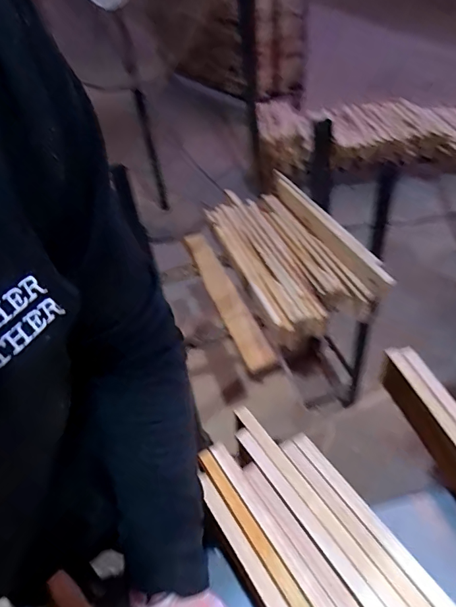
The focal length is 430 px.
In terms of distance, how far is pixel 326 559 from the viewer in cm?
35.8

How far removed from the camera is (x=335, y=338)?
134.0 cm

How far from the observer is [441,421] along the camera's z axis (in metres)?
0.44

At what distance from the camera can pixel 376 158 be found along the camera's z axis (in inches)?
78.79

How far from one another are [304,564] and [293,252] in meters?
0.76

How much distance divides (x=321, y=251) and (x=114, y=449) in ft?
2.58

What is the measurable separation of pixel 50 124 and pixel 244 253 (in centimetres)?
88.7

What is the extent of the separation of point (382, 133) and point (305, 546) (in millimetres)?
2193

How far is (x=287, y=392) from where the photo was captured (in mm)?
1194

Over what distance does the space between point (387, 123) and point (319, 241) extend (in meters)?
1.48

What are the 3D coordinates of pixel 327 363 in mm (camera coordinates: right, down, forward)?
(334, 200, 1425)

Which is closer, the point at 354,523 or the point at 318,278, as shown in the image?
the point at 354,523

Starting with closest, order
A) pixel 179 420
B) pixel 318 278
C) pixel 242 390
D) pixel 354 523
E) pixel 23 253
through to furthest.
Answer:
pixel 23 253 < pixel 179 420 < pixel 354 523 < pixel 318 278 < pixel 242 390

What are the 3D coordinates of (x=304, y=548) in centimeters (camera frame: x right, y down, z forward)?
(6.5, 21.0, 36.6)

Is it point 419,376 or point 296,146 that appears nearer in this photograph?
point 419,376

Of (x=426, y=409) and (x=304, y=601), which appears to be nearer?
(x=304, y=601)

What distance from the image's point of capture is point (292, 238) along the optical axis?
3.530ft

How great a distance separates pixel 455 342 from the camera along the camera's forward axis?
1560 mm

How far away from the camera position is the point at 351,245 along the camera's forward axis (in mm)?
917

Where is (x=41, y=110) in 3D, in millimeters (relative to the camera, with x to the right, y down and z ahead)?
(-73, -75, 166)

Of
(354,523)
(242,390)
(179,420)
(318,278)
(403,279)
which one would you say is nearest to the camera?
(179,420)

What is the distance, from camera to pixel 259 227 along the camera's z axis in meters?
1.13

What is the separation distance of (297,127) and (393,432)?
151.8 centimetres
